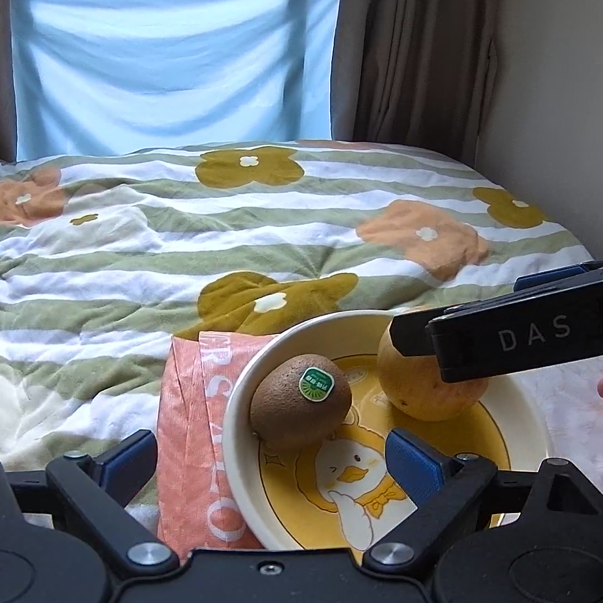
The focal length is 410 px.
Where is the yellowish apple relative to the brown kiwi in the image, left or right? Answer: right
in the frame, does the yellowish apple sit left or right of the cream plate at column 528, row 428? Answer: left
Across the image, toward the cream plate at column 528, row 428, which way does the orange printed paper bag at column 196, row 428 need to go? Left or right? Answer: right
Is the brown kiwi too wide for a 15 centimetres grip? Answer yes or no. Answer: no
